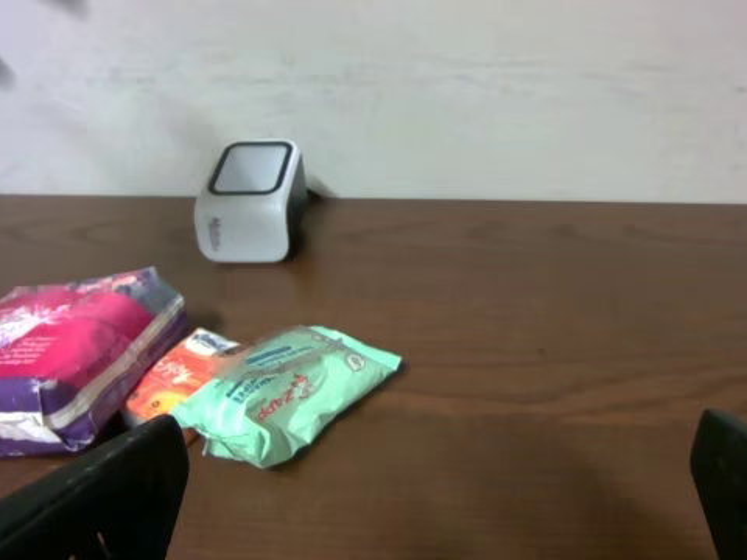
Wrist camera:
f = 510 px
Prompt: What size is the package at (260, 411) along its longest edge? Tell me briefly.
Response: 11.1 cm, roughly.

